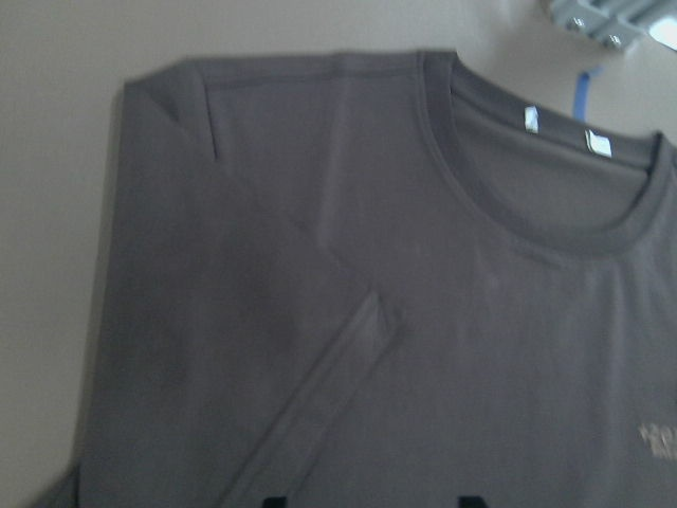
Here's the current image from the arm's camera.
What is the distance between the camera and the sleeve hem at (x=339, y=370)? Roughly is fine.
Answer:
242 millimeters.
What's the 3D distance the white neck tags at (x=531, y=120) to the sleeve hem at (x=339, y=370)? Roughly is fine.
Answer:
204 millimeters.
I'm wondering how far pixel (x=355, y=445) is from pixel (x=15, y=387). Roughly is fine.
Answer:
149 millimeters.
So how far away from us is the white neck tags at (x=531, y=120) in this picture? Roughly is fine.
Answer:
317 millimeters.
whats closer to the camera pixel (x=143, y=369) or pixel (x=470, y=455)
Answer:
Pixel (x=143, y=369).
